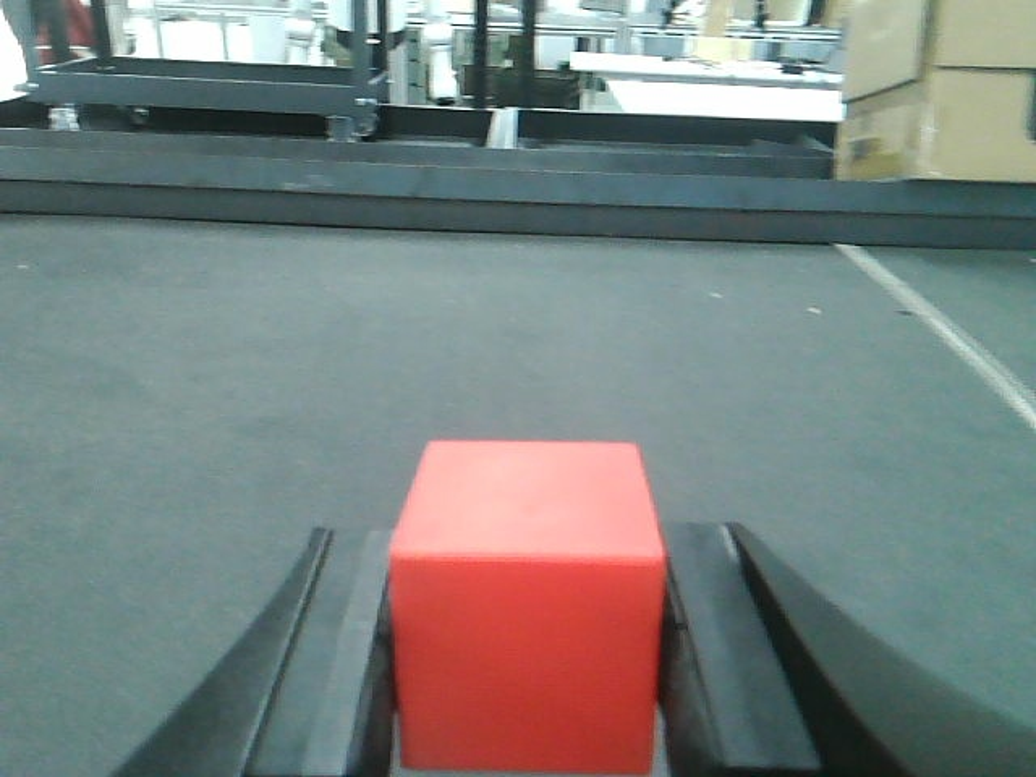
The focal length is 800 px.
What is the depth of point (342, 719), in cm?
7.8
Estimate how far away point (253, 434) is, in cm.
56.3
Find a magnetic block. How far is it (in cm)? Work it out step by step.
Pixel: (530, 614)
Edges: (389, 604), (665, 609)
Size in pixels = √((665 - 389)² + (609 - 604)²) = 276 px
Physical size ≈ 3.3 cm
Distance = focal length · physical size / size in pixels = 800 · 3.3 / 276 = 9.6 cm
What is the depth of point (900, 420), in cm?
61.5
